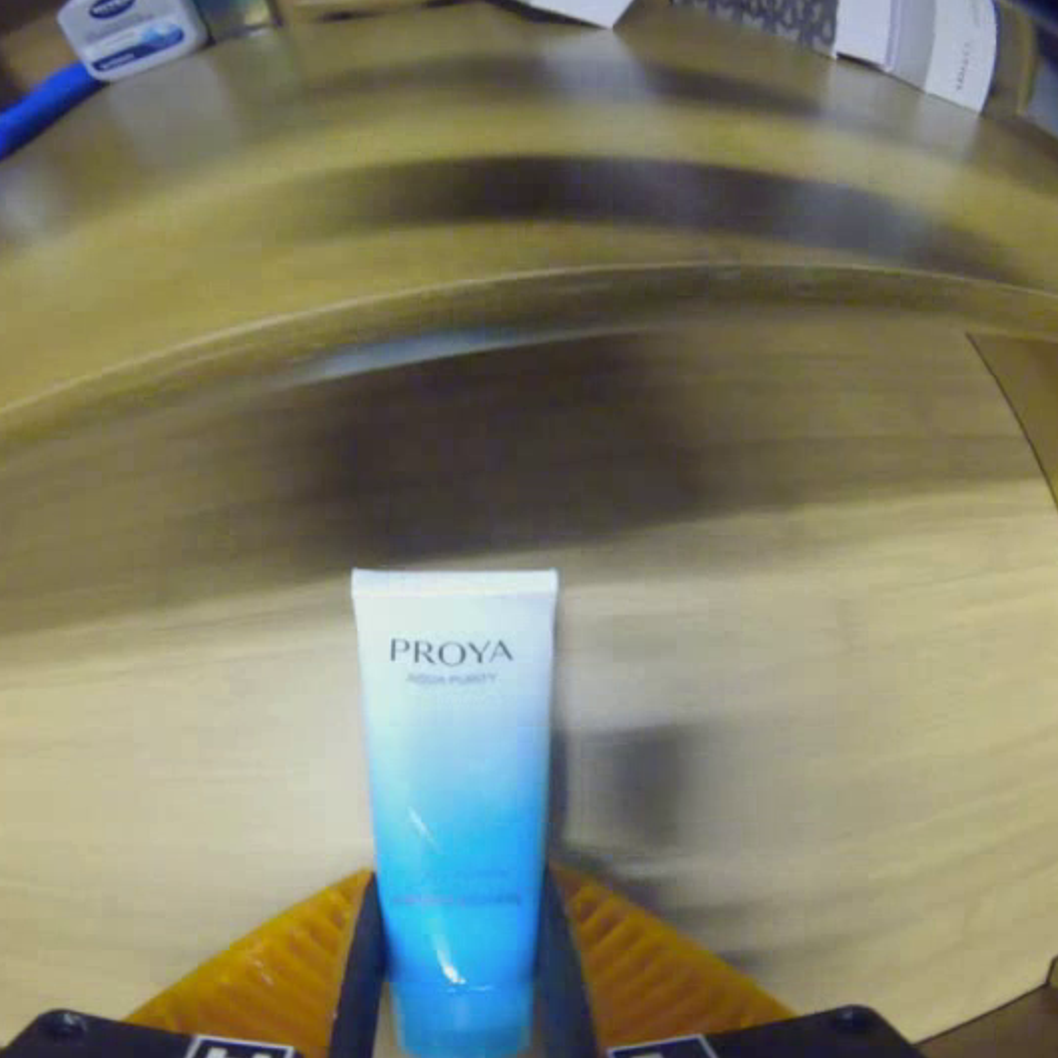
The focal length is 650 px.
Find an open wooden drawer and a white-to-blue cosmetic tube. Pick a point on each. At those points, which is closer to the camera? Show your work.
Open wooden drawer: at (813, 735), depth ≈ 15.1 cm
White-to-blue cosmetic tube: at (456, 775), depth ≈ 11.9 cm
Compare the depths: 11.9 < 15.1
Closer to the camera: white-to-blue cosmetic tube
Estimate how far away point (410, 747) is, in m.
0.118
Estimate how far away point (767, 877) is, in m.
0.143
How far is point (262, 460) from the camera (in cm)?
20.2
